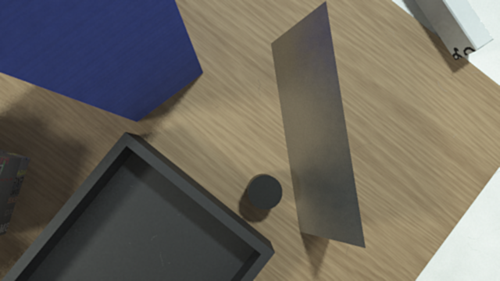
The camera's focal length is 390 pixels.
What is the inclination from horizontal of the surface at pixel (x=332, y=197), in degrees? 70°
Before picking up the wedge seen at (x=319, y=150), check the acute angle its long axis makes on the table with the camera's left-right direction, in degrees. 82°
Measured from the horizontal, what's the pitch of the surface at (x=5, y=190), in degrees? 90°
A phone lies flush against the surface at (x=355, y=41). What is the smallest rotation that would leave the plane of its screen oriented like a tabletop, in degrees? 0°
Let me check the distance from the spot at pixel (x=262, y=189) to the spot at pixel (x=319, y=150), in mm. 40 mm
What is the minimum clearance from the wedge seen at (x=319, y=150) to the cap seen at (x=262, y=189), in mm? 9 mm
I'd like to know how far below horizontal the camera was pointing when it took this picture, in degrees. 87°
